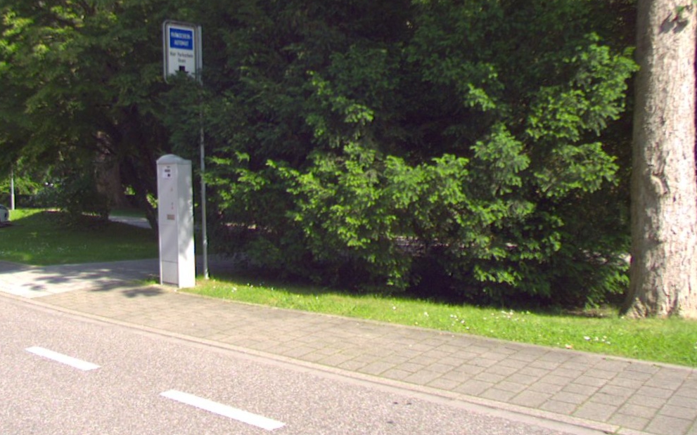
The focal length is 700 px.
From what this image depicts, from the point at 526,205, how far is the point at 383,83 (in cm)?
203

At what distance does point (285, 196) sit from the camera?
911 centimetres

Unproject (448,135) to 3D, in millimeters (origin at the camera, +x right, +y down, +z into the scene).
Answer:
(1296, -1067, 9461)

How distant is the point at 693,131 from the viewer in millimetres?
7404

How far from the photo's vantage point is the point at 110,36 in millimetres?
13809

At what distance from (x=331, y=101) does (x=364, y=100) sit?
384 millimetres

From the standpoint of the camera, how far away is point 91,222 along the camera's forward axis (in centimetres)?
2448

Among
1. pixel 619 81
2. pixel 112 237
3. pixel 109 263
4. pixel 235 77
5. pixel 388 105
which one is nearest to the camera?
pixel 619 81

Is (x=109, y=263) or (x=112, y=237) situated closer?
(x=109, y=263)

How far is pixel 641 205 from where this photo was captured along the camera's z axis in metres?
7.65

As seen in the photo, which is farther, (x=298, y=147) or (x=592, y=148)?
(x=298, y=147)

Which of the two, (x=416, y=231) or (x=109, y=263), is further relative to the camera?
(x=109, y=263)

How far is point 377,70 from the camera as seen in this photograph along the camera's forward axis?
8.05 meters

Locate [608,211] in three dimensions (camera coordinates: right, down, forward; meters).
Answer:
(2.87, -0.08, 8.32)

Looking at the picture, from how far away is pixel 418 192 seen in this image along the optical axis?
7.63 metres

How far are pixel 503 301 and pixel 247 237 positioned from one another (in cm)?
390

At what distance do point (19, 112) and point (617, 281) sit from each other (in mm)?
13262

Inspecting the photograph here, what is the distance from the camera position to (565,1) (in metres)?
7.35

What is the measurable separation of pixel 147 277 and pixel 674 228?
7197 millimetres

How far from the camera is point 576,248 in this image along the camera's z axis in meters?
8.48

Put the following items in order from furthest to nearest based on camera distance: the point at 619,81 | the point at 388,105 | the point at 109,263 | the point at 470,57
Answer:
the point at 109,263 → the point at 388,105 → the point at 470,57 → the point at 619,81

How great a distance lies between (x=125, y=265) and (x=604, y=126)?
8474mm

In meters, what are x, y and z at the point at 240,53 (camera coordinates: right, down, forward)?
(-1.41, -2.10, 8.99)
